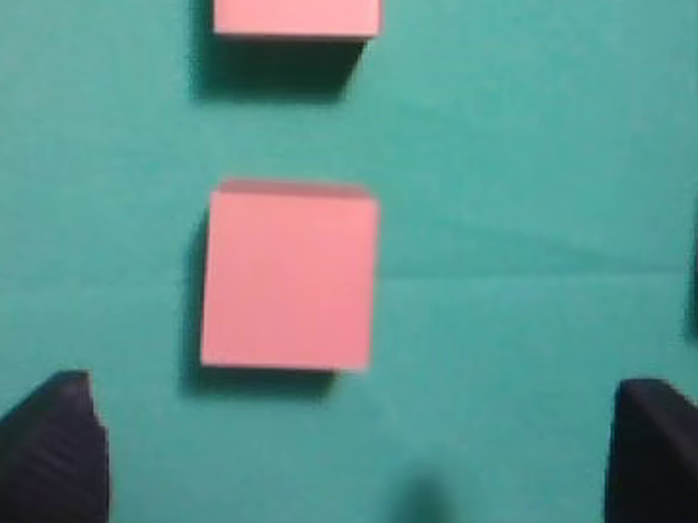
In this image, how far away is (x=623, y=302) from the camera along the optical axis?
7.95 inches

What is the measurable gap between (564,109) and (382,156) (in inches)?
1.54

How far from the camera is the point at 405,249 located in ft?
0.647

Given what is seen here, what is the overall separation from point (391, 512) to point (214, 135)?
86 mm

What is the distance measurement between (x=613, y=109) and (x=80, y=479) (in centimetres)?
13.2

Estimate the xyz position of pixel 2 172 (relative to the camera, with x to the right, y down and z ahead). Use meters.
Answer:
(-0.069, -0.018, 0.190)

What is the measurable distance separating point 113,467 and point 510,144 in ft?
0.342

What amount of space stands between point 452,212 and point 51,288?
8.2 centimetres

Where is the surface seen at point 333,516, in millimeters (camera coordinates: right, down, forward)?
(-3, 52, 205)

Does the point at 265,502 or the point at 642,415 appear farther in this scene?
the point at 265,502

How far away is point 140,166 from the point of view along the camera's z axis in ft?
0.627

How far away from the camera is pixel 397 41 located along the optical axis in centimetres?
19.1

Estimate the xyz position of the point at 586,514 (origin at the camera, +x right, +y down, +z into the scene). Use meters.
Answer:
(0.050, 0.053, 0.209)

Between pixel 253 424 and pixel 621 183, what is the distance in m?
0.091

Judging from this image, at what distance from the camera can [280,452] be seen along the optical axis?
0.203 metres

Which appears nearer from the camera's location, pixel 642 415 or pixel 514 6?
pixel 642 415

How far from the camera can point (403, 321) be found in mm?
200

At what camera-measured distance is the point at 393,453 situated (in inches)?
8.03

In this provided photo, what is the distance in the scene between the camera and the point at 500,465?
0.206 metres

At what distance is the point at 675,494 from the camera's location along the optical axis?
10.0cm
